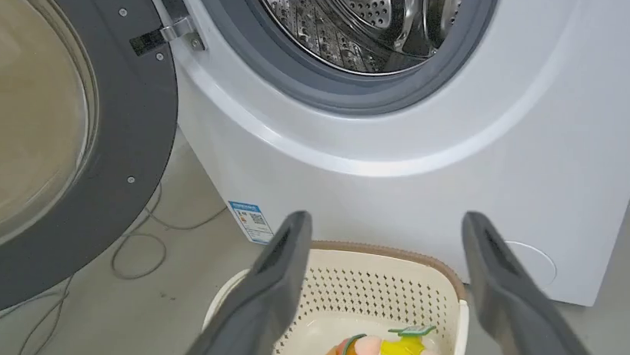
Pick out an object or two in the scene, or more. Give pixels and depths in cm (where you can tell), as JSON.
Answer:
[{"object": "cable", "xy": [135, 251]}, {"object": "door", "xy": [128, 120], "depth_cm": 47.1}]

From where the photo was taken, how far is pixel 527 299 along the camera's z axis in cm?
7.2

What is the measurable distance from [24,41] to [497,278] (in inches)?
18.45

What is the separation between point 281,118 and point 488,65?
10.93 inches

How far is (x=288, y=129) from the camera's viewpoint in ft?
1.75

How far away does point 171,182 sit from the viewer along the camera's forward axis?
113.3 cm

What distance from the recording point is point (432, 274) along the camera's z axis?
452 millimetres

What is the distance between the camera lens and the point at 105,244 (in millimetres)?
505

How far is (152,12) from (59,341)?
64.6 centimetres

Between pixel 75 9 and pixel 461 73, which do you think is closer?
pixel 461 73

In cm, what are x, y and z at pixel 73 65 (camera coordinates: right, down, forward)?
(-24.0, -11.2, 42.4)

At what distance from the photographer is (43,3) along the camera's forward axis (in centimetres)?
39.6

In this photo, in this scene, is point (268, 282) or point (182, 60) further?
point (182, 60)

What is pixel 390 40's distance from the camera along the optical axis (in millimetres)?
762

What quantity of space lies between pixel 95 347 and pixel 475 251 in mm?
814

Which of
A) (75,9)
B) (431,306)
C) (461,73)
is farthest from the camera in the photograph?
(431,306)

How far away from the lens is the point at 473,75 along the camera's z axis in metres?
0.36

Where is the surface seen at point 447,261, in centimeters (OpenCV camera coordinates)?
(19.1, 12.2, 52.4)
